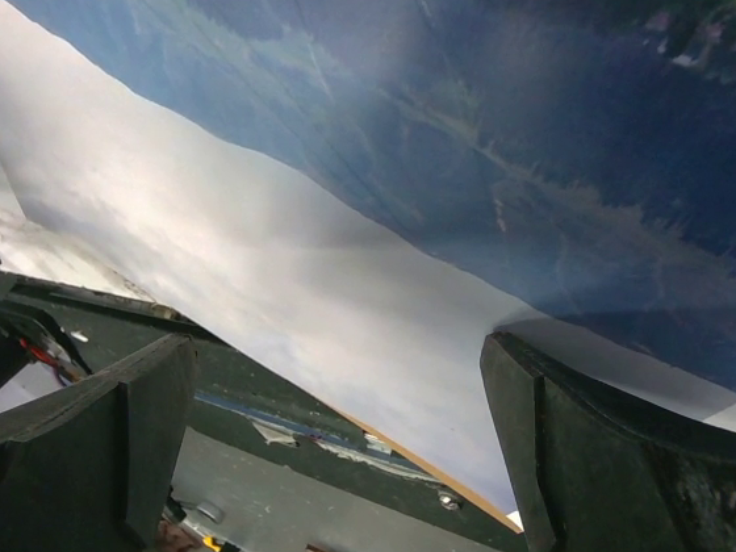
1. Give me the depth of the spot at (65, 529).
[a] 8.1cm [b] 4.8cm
[a]
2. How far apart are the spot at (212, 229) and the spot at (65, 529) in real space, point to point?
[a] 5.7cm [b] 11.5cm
[b]
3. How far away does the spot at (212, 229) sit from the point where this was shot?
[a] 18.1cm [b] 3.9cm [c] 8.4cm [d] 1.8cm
[a]
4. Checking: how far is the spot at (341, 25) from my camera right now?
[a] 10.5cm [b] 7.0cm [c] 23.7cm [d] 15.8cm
[a]
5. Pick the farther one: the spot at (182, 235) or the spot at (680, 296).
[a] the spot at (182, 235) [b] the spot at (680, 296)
[a]
